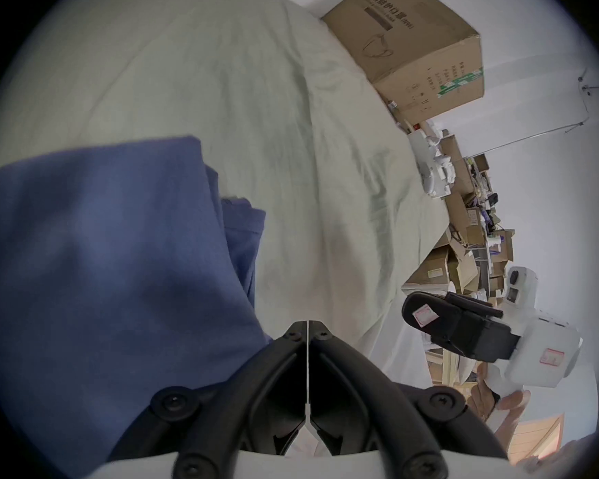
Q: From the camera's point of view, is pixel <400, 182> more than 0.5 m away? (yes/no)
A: No
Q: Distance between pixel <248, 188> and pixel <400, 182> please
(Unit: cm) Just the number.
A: 36.9
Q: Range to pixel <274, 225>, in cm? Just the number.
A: 15.8
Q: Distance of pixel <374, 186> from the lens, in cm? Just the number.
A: 28.6
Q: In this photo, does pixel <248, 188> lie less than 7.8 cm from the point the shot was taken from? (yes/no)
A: No
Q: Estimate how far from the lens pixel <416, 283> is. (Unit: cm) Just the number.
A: 116.4
